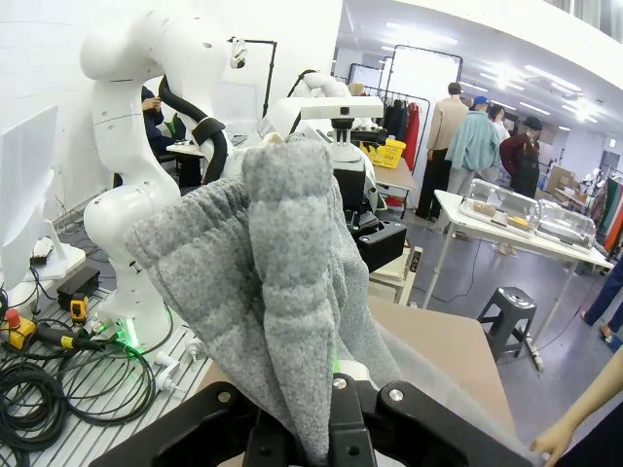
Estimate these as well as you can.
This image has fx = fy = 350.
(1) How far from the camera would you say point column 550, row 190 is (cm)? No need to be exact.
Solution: Approximately 613 cm.
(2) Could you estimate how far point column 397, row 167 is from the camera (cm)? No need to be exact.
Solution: Approximately 263 cm.
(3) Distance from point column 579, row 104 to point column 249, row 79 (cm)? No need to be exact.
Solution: Approximately 620 cm.
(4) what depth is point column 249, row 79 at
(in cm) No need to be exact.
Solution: Approximately 239 cm.
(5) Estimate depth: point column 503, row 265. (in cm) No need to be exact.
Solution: Approximately 352 cm.
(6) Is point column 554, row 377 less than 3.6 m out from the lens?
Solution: Yep.
